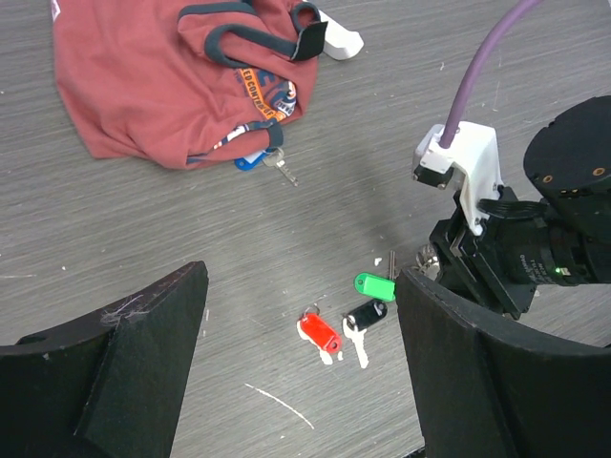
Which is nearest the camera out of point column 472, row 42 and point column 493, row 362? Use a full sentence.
The nearer to the camera, of point column 472, row 42 and point column 493, row 362, is point column 493, row 362.
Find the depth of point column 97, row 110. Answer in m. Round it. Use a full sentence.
Seen from the camera, point column 97, row 110 lies at a depth of 0.34 metres.
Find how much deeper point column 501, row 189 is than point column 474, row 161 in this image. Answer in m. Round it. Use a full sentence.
From the viewpoint, point column 501, row 189 is farther than point column 474, row 161 by approximately 0.04 metres.
